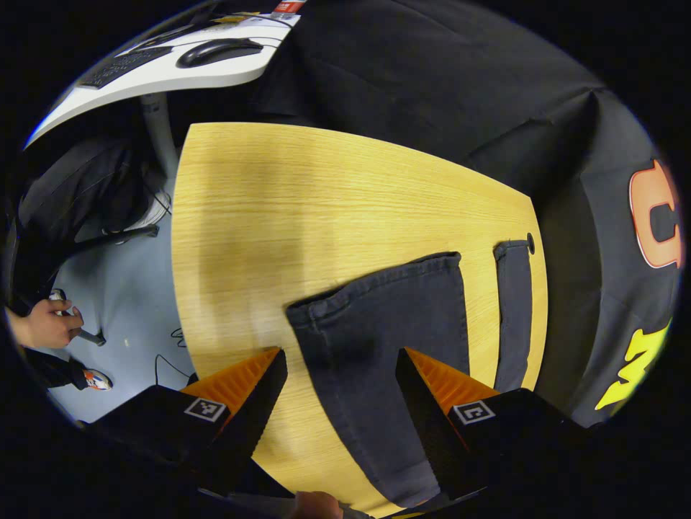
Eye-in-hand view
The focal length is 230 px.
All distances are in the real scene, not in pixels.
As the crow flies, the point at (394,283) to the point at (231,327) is 13.2 centimetres.
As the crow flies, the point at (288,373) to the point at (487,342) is 26.9 centimetres.
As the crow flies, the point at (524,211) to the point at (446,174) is 31.1 centimetres.
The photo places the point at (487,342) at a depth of 25.8 centimetres.
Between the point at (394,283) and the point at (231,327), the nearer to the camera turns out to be the point at (231,327).
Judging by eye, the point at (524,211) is 40.1 centimetres from the camera.
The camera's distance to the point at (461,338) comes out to 22.2 centimetres.
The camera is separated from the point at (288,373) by 14.2 centimetres.
